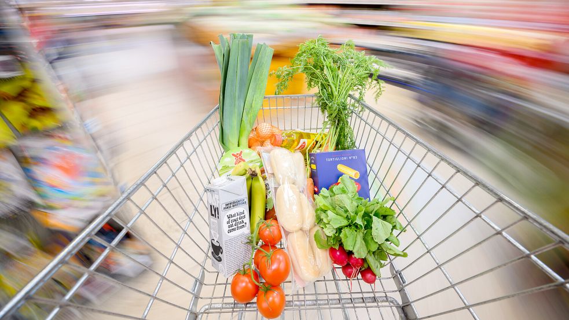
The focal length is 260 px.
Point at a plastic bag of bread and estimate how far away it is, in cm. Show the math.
Position in the image: (296, 214)
Edges: (278, 148), (313, 281)
Apparent span = sqrt((313 - 278)**2 + (281 - 148)**2) = 138 px
Actual span ~ 30.3 cm
Depth = focal length * actual span / apparent span = 260 * 30.3 / 138 = 57.1 cm
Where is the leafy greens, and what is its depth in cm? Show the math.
Position in the image: (334, 84)
Edges: (319, 36), (355, 148)
Apparent span = sqrt((355 - 319)**2 + (148 - 36)**2) = 118 px
Actual span ~ 32.5 cm
Depth = focal length * actual span / apparent span = 260 * 32.5 / 118 = 71.6 cm
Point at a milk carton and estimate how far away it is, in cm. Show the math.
Position in the image: (228, 224)
Edges: (227, 176), (228, 276)
Apparent span = sqrt((228 - 227)**2 + (276 - 176)**2) = 100 px
Actual span ~ 20.1 cm
Depth = focal length * actual span / apparent span = 260 * 20.1 / 100 = 52.3 cm
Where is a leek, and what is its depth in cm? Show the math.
Position in the image: (240, 87)
Edges: (233, 148), (245, 35)
Apparent span = sqrt((245 - 233)**2 + (148 - 35)**2) = 114 px
Actual span ~ 33.8 cm
Depth = focal length * actual span / apparent span = 260 * 33.8 / 114 = 77.1 cm
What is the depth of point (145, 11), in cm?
111.8
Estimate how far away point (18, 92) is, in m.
0.607
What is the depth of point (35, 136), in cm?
64.8
